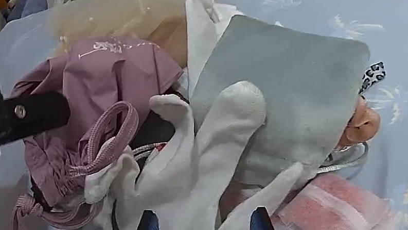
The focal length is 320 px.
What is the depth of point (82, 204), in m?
0.159
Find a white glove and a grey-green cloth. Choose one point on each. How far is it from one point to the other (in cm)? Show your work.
White glove: pixel (202, 168), depth ≈ 14.9 cm
Grey-green cloth: pixel (284, 86), depth ≈ 14.0 cm
Gap across the image ≈ 5.3 cm
Depth gap = 14.9 - 14.0 = 0.9 cm
Distance = sqrt(gap across the image^2 + depth gap^2) = sqrt(5.3^2 + 0.9^2) = 5.4 cm
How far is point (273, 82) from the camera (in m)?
0.142
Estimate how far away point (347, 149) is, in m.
0.185
